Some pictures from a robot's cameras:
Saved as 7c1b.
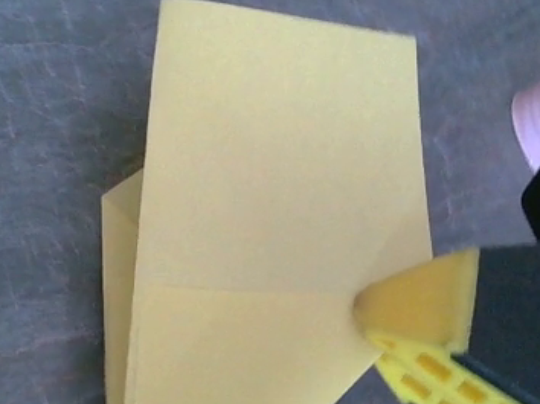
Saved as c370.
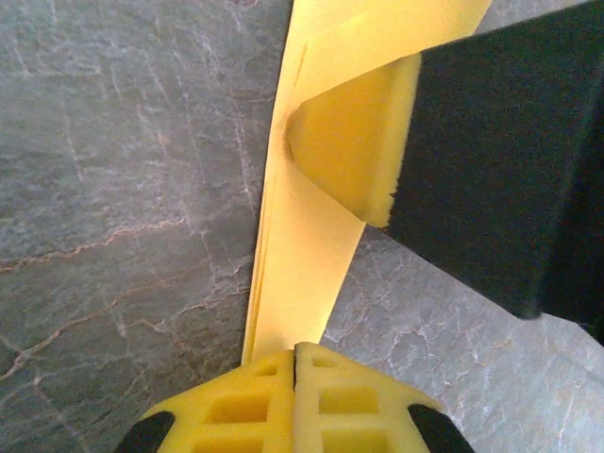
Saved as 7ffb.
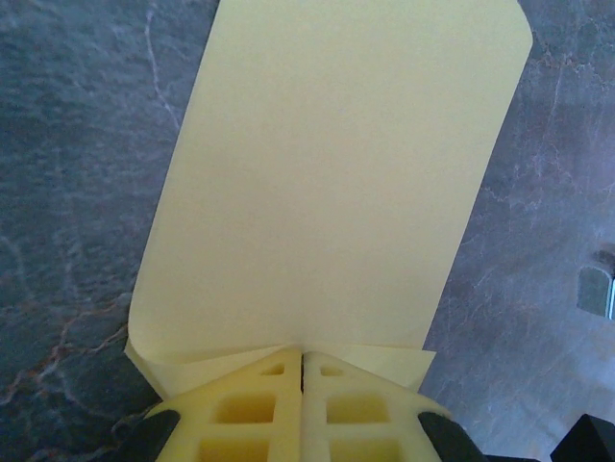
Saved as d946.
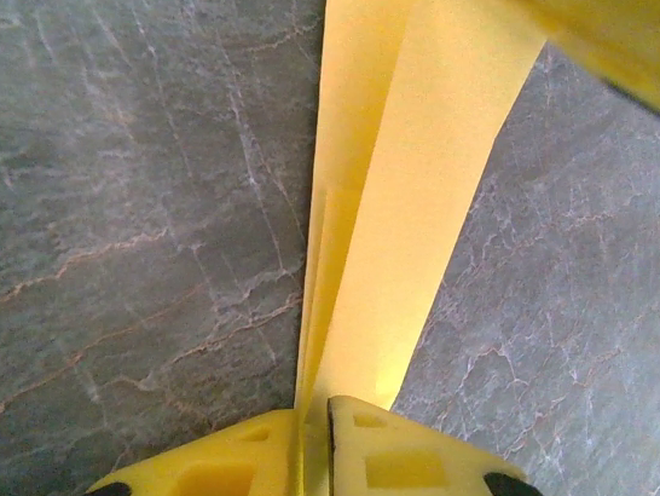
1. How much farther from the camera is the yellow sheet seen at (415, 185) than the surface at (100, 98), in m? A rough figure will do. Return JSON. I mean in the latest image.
{"estimate_m": 0.04}
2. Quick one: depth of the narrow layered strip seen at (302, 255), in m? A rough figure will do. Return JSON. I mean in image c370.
{"estimate_m": 0.11}
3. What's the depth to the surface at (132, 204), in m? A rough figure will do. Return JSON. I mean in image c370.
{"estimate_m": 0.08}
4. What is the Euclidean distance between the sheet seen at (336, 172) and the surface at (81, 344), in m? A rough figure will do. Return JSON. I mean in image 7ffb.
{"estimate_m": 0.06}
